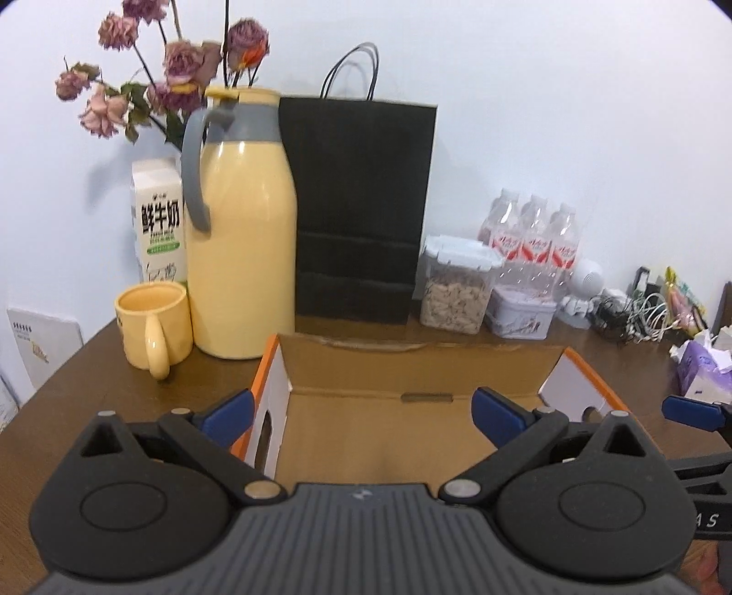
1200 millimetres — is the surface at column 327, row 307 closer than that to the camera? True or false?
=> True.
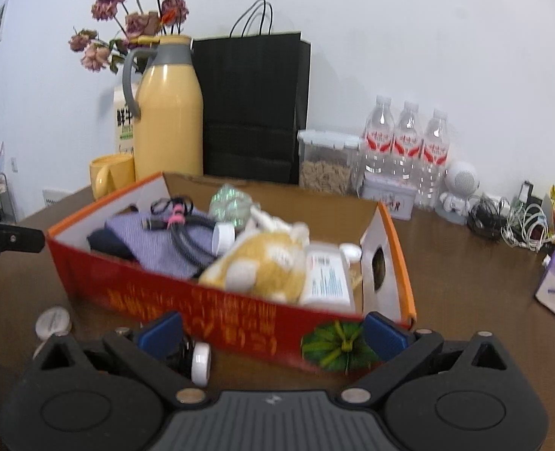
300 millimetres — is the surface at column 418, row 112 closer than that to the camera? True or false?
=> False.
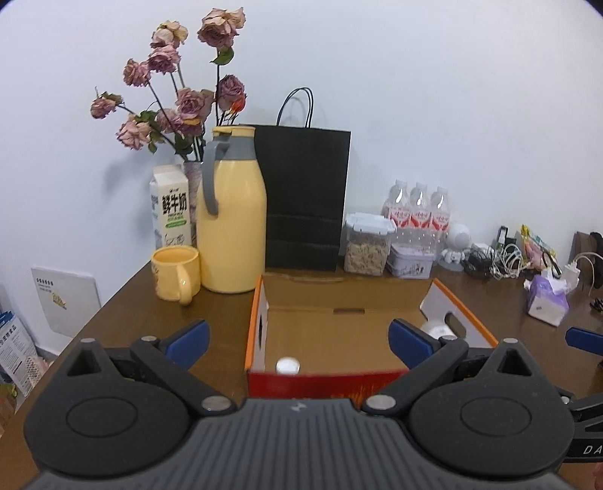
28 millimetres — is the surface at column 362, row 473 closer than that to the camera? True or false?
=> False.
